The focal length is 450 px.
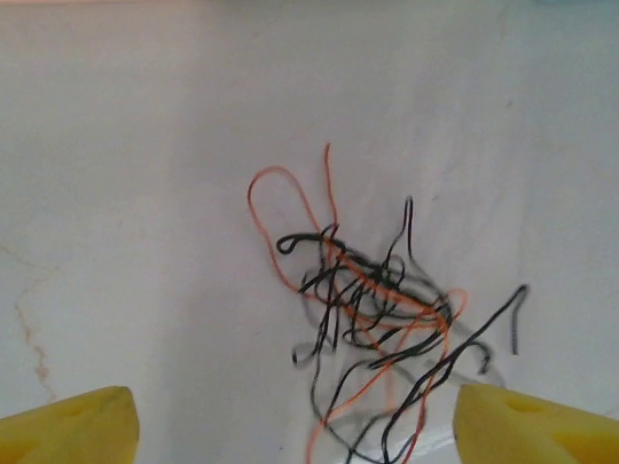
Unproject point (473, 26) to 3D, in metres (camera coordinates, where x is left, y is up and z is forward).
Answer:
(-0.120, 0.150, 0.336)

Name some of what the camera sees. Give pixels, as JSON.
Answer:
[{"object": "tangled cables", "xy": [379, 311]}]

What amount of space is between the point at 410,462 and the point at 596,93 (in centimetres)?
29.9

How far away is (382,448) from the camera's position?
27.2 cm

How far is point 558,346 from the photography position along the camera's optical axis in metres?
0.31

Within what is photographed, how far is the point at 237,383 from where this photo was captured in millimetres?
260

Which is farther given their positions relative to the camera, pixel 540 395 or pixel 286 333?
pixel 540 395

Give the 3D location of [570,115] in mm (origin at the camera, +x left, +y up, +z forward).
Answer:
(-192, 86, 340)

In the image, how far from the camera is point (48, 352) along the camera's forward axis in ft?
0.79

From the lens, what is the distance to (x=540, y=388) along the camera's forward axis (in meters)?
0.30

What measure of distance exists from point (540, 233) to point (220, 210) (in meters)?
0.22

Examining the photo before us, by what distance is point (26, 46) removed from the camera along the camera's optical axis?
26.7 centimetres

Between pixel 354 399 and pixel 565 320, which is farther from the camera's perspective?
pixel 565 320

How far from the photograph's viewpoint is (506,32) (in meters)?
0.34

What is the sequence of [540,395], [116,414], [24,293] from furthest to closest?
[540,395], [24,293], [116,414]

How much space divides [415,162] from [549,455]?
0.26 meters

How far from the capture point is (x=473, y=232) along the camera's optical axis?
30.8cm

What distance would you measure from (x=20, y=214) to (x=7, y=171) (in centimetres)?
2.7
